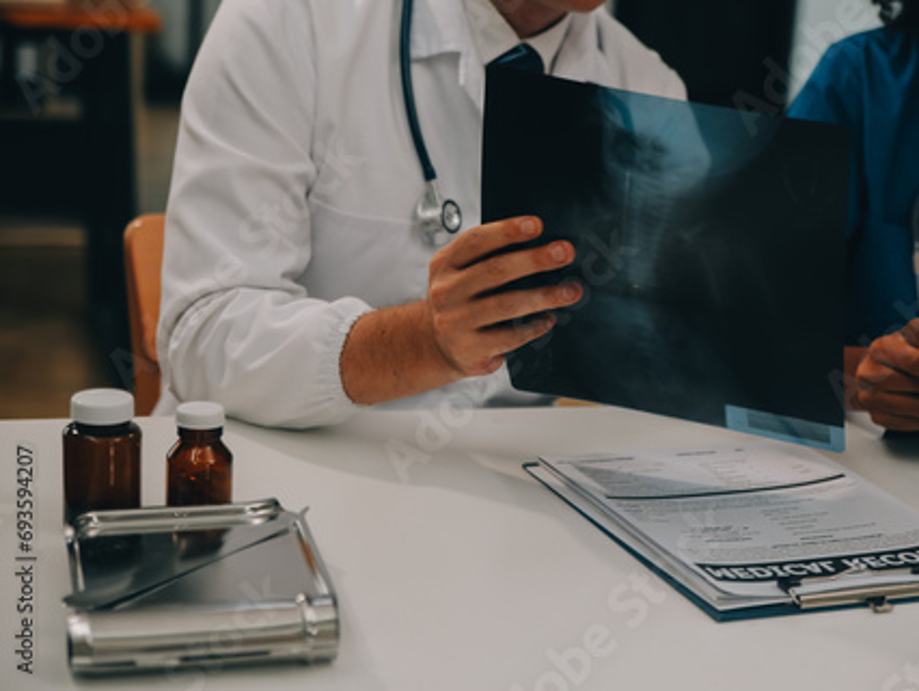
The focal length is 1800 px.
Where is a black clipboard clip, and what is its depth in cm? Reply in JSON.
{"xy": [863, 590], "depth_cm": 125.4}
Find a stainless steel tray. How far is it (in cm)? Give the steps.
Location: (197, 588)
Edge pixels: (65, 599), (331, 588)
Size in pixels = √((331 − 65)² + (599 − 588)²) = 266 px
Physical size ≈ 16.7 cm
Distance = focal length × physical size / size in pixels = 1800 × 16.7 / 266 = 113.0 cm
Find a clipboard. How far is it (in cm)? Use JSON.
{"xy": [788, 588], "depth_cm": 124.8}
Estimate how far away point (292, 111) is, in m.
1.65
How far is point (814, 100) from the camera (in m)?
1.97
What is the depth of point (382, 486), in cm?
141.5
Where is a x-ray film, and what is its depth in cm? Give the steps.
Location: (678, 253)
Edge pixels: (488, 72), (842, 409)
Size in pixels = √((842 − 488)² + (409 − 72)²) = 489 px
Physical size ≈ 38.2 cm
Distance = focal length × physical size / size in pixels = 1800 × 38.2 / 489 = 140.6 cm
